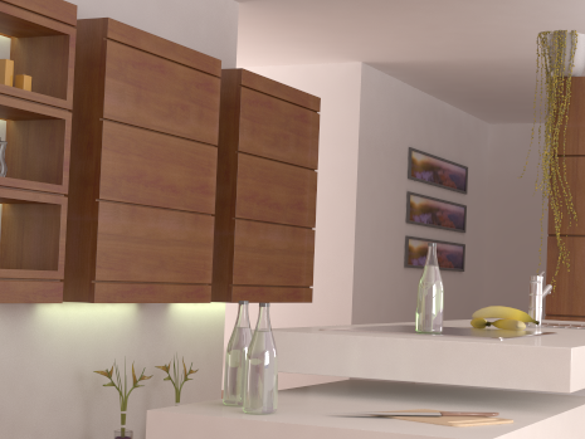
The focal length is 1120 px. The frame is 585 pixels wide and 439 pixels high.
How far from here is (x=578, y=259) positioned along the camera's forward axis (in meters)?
5.42

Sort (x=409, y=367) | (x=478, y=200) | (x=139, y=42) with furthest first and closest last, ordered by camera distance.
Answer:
(x=478, y=200), (x=139, y=42), (x=409, y=367)

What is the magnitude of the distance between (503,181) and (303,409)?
27.4 feet

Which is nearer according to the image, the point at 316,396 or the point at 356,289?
the point at 316,396

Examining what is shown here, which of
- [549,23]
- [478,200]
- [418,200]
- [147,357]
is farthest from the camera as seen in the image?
[478,200]

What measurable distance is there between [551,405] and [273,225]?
3.54 metres

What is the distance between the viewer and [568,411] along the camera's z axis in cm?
254

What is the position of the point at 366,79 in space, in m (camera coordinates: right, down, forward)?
(0.54, -1.01, 8.04)

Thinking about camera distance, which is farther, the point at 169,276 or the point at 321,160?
the point at 321,160

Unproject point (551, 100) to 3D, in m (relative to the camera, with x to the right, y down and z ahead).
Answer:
(1.31, -0.60, 5.54)

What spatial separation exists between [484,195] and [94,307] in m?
5.87

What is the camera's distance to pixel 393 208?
27.9 ft

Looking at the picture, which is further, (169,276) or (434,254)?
(169,276)

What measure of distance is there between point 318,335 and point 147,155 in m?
2.52

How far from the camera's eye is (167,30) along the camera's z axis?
5.84m

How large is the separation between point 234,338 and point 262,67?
603 centimetres

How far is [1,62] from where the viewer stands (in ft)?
14.4

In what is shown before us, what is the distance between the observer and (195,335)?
610 centimetres

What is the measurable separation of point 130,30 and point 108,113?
40 cm

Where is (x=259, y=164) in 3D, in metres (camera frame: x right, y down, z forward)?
(-0.17, -0.29, 5.94)

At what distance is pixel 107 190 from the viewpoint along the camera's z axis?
4.81m

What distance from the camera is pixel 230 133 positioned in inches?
228

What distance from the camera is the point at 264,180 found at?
5.99m
